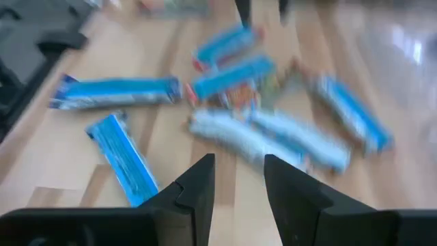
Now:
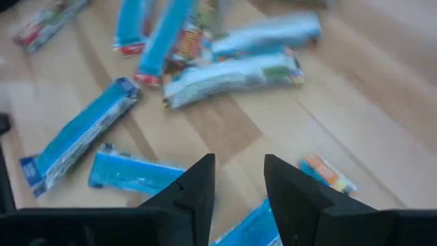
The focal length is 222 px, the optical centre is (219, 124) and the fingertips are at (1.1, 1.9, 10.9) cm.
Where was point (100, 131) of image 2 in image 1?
[128, 101]
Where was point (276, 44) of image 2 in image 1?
[300, 147]
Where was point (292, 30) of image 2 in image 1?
[322, 147]
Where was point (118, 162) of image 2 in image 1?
[118, 133]
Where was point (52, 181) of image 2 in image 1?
[68, 106]
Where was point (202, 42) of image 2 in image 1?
[250, 102]
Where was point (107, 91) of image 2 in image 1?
[160, 80]
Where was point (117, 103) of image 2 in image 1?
[156, 92]
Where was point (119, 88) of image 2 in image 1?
[168, 85]
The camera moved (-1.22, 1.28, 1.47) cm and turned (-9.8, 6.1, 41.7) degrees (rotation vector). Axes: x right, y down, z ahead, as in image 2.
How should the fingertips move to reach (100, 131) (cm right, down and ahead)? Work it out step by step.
In image 1: (128, 101)
Lens distortion: small
Corrected for the turn = (128, 101) rotated by (9.8, -6.1, -41.7) degrees = (95, 143)
Disparity in y = 143 - 131 = 12 px
Pixels from centre = 143 - 124 = 19 px
Depth = (focal length · move down - pixels from centre · move ahead) / disparity = (222 · 1.28 - 19 · 1.47) / 12 = (284.16 - 27.93) / 12 = 256.23 / 12 = 21.4 cm
Right of the camera ≈ -11.7 cm
Down from the camera ≈ 0.7 cm
From the fingertips = (right, down, depth) - fingertips = (-11.7, 0.7, 21.4) - (1.1, 1.9, 10.9) = (-12.8, -1.2, 10.5) cm
Between the fingers? no
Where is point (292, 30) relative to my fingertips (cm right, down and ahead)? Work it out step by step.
In image 1: (322, 147)
Lens distortion: small
Corrected for the turn = (322, 147) rotated by (9.8, -6.1, -41.7) degrees = (275, 47)
Disparity in x = 275 - 292 = -17 px
Pixels from centre = 275 - 219 = 56 px
Depth = (focal length · move right - pixels from centre · move ahead) / disparity = (222 · (-1.22) - 56 · 1.47) / (-17) = (-270.84 - 82.32) / (-17) = -353.16 / (-17) = 20.8 cm
Right of the camera = (x - centre x) · depth / focal length = (292 - 219) · 20.8 / 222 = 6.8 cm
Down from the camera = (y - centre y) · depth / focal length = (30 - 124) · 20.8 / 222 = -8.8 cm
From the fingertips = (right, down, depth) - fingertips = (6.8, -8.8, 20.8) - (1.1, 1.9, 10.9) = (5.7, -10.7, 9.9) cm
Between the fingers? no
